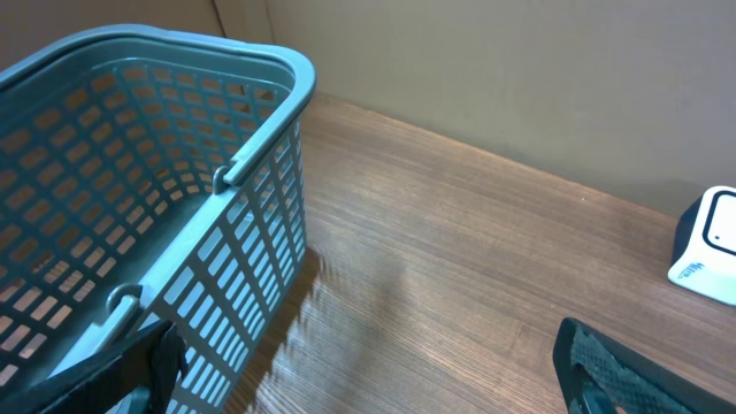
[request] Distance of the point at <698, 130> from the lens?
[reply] 48.6 centimeters.
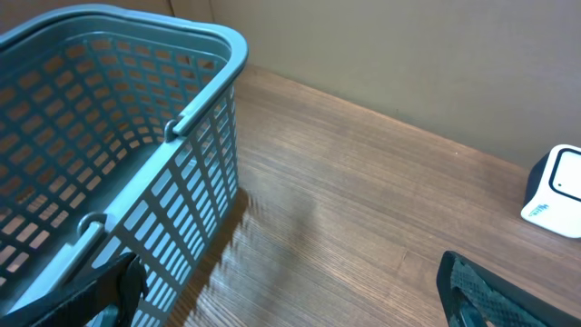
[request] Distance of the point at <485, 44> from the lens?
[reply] 48.3 centimeters.
